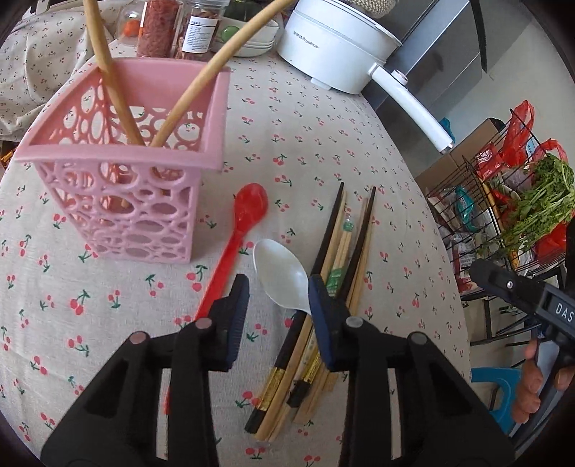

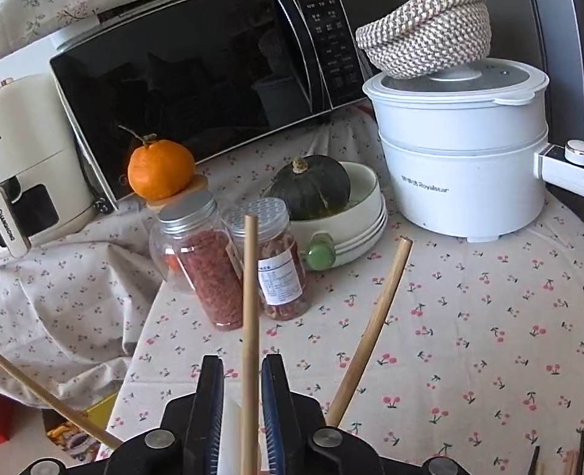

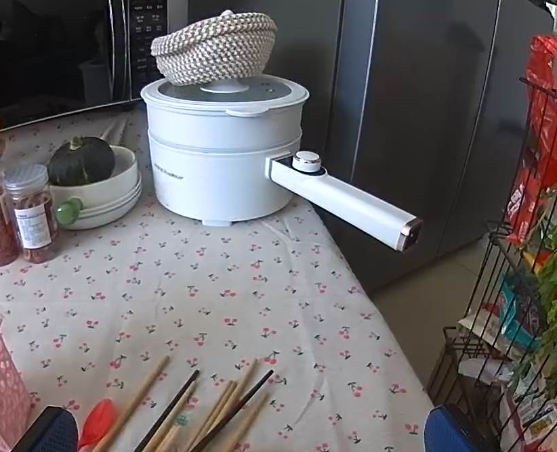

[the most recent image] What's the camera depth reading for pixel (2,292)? Relative to the camera, pixel (2,292) sits at a depth of 17 inches.
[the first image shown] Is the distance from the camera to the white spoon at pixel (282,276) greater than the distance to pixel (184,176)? Yes
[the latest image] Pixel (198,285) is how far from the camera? The camera sees pixel (198,285) at a depth of 19 inches.
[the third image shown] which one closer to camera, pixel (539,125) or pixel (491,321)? Of pixel (539,125) and pixel (491,321), the camera is closer to pixel (539,125).
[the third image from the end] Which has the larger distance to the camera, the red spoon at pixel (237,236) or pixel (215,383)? From the camera's viewpoint, the farther of the red spoon at pixel (237,236) and pixel (215,383) is the red spoon at pixel (237,236).
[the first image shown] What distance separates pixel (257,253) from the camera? The distance between the lens and pixel (257,253) is 6 inches.
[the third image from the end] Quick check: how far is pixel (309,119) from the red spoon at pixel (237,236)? The Euclidean distance from pixel (309,119) to the red spoon at pixel (237,236) measures 8 inches.
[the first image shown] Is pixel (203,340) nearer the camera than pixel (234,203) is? Yes
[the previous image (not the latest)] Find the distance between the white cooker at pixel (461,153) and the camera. The camera is separated from the white cooker at pixel (461,153) by 14 inches.
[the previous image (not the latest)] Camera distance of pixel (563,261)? Measured from the camera, pixel (563,261) is 14 inches away.
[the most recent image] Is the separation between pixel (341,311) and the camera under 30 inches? Yes
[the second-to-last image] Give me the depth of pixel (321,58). Seen from the camera, pixel (321,58) lies at a depth of 21 inches.
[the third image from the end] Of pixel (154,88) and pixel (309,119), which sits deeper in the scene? Depth comparison of pixel (154,88) and pixel (309,119): the farther is pixel (309,119).
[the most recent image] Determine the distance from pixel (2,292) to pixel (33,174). Measured in 3D, the distance from pixel (2,292) to pixel (33,174) is 6 inches.
